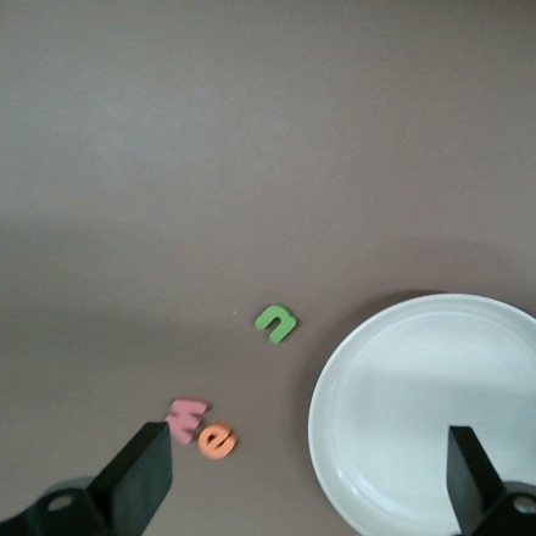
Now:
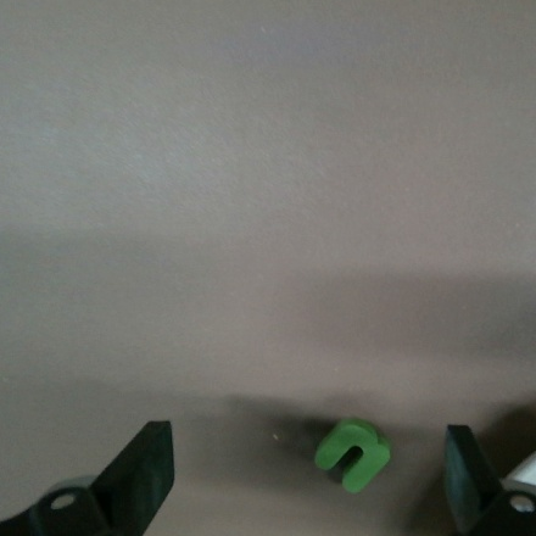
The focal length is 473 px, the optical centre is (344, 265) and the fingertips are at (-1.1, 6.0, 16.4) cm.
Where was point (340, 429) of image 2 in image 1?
[269, 307]
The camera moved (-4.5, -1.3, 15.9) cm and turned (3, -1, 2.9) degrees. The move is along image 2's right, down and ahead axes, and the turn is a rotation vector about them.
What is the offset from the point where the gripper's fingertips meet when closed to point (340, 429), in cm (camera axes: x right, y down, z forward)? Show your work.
Match in image 1: (269, 307)
Lens distortion: small
With the camera's turn undone = (269, 307) rotated by (-3, 1, -2.9) degrees = (280, 336)
Shift in y = 336 - 429 = -93 px
Pixels from centre = 336 - 265 = 71 px
Depth = (focal length * move down - pixels from centre * move ahead) / shift = (473 * (-1.3) - 71 * 15.9) / (-93) = (-614.9 - 1128.9) / (-93) = -1743.8 / (-93) = 18.8 cm
Right of the camera = (x - centre x) * depth / focal length = (340 - 344) * 18.8 / 473 = -0.2 cm
Down from the camera = (y - centre y) * depth / focal length = (429 - 265) * 18.8 / 473 = 6.5 cm
Offset = (right, down, depth) - fingertips = (-0.2, 6.5, 18.8) - (-1.1, 6.0, 16.4) = (0.9, 0.5, 2.4) cm
Between the fingers? no
